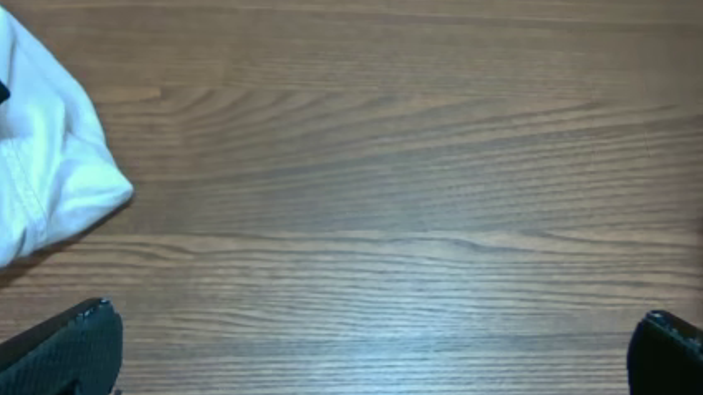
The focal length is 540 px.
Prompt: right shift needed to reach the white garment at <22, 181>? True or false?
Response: False

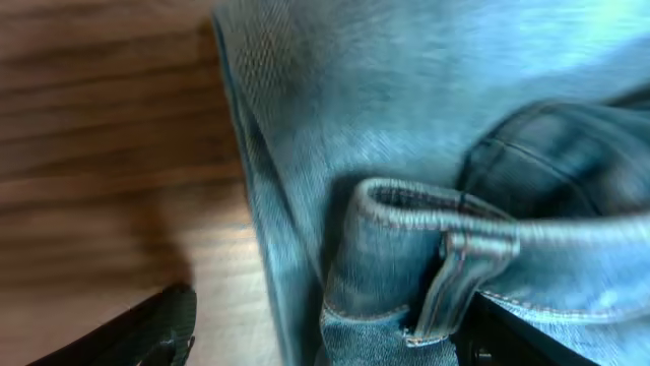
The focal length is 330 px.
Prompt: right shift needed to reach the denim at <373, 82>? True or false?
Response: True

